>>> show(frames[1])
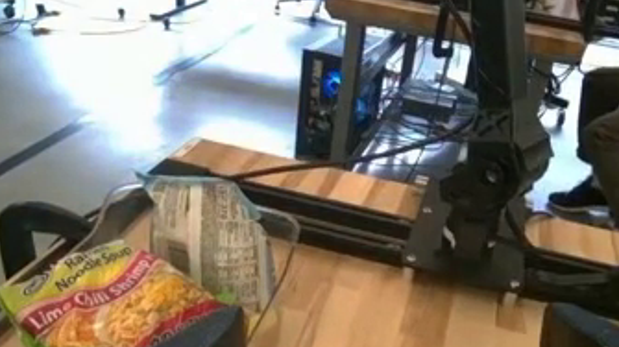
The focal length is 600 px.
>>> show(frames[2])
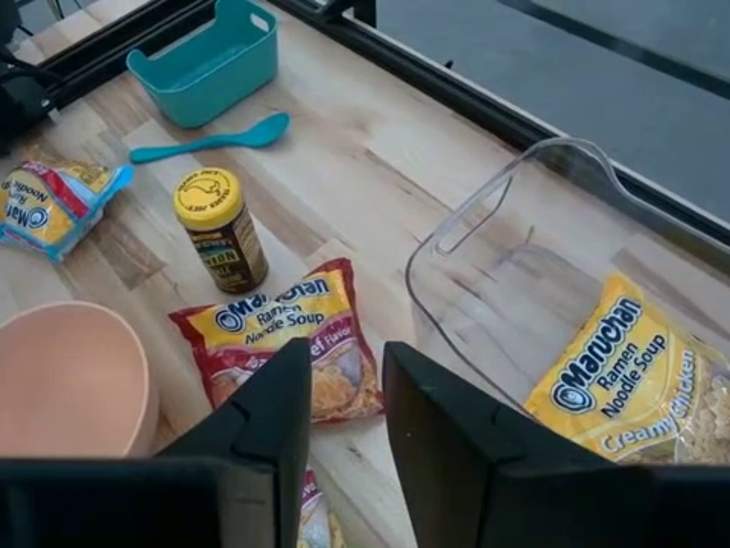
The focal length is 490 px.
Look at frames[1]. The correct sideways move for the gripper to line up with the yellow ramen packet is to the left.
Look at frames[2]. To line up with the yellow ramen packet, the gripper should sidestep right.
